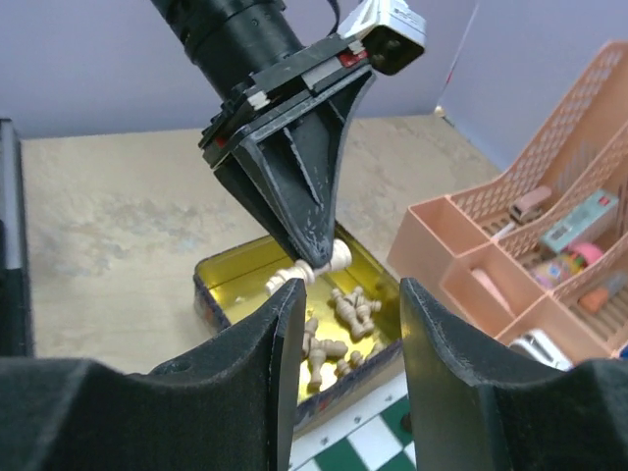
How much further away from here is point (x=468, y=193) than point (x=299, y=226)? Looks like 29.2 centimeters.
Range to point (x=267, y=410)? I'd estimate 8.5 centimeters.
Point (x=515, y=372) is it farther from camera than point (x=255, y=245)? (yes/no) no
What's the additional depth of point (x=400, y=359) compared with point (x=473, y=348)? Approximately 34.8 centimeters.
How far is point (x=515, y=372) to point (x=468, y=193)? Looks like 49.5 centimeters.
